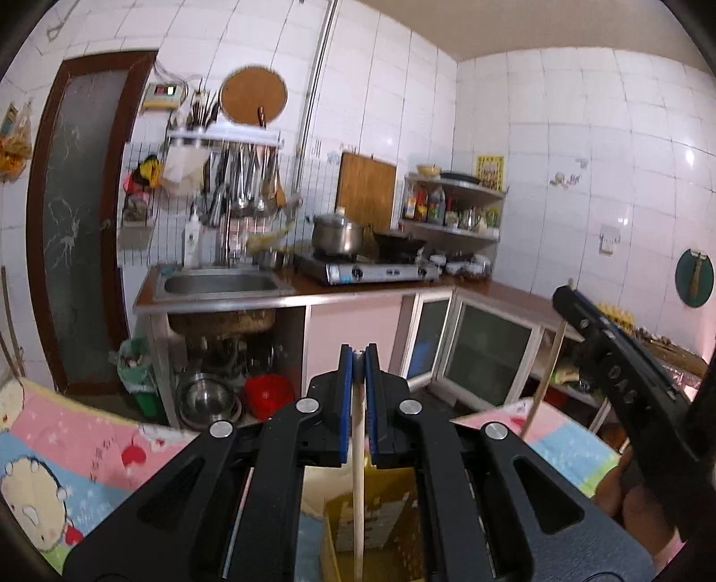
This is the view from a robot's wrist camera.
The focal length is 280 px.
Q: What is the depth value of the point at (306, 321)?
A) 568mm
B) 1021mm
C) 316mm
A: B
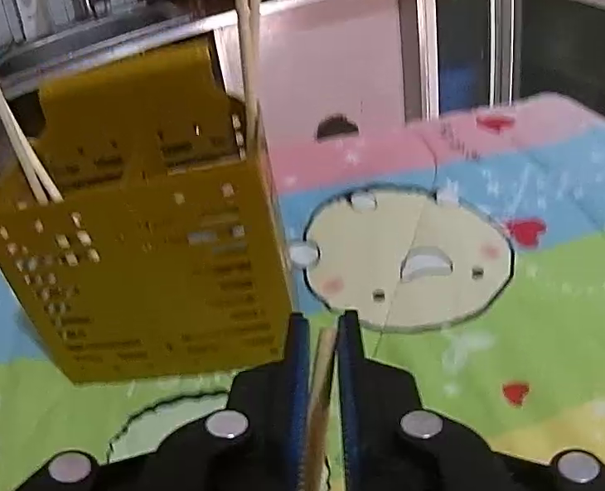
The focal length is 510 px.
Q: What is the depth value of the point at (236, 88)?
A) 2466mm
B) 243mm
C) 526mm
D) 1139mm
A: D
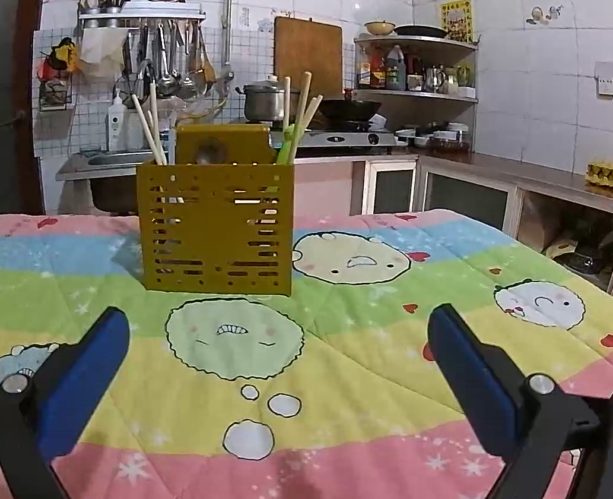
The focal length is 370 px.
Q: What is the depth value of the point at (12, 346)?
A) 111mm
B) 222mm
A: B
